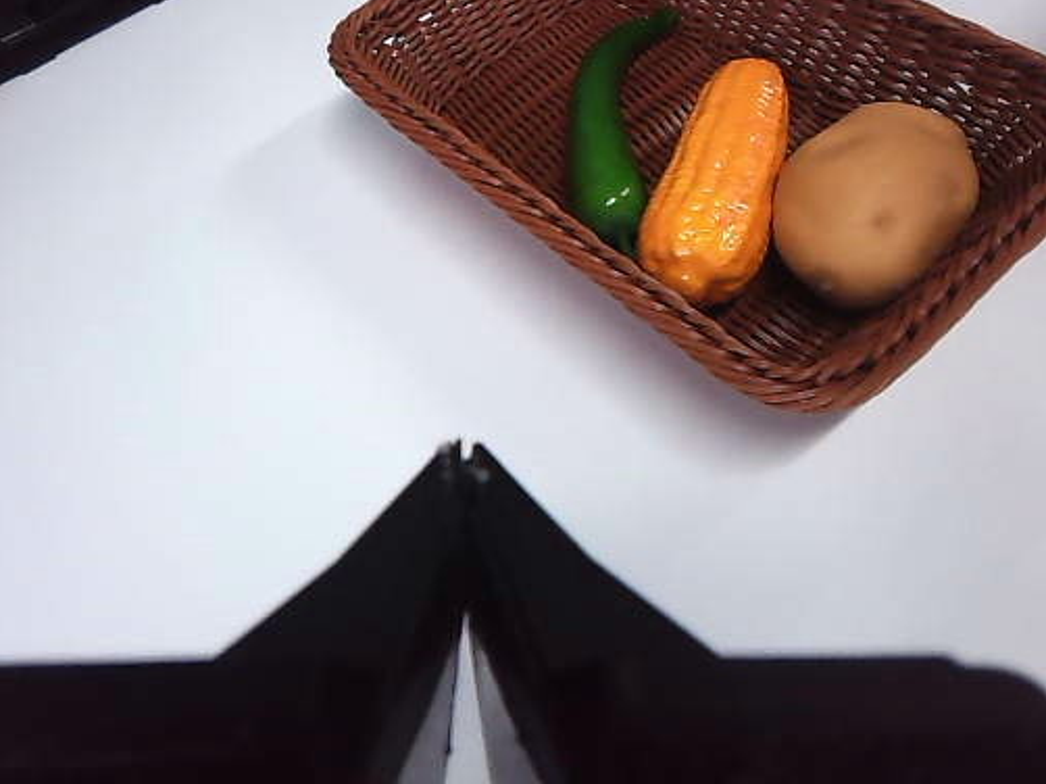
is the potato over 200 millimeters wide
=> no
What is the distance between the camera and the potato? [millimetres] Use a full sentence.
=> The depth of the potato is 337 millimeters.
